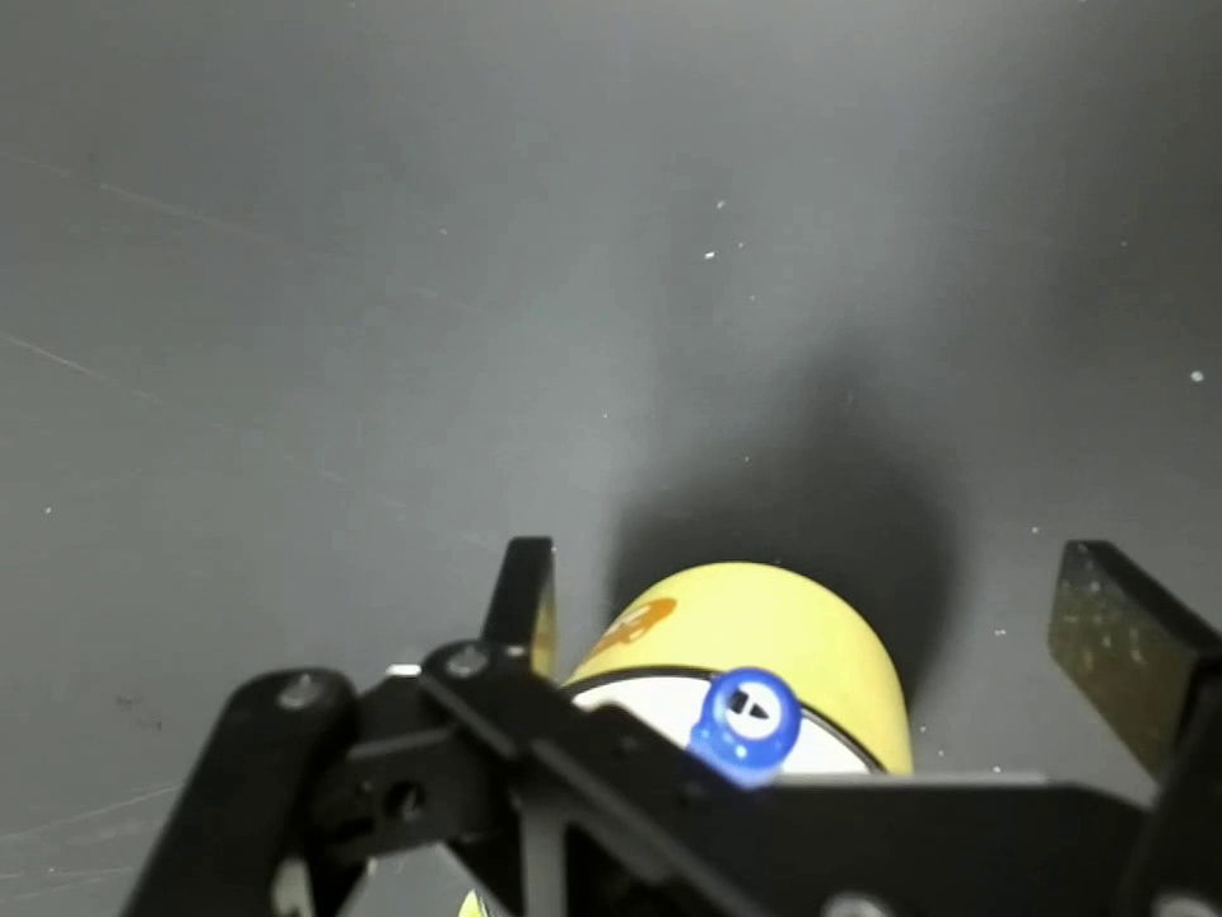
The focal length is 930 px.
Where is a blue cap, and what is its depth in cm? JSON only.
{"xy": [746, 730], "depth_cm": 15.2}
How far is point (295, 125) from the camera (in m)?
0.264
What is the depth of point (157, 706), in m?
0.324
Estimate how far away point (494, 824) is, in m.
0.113
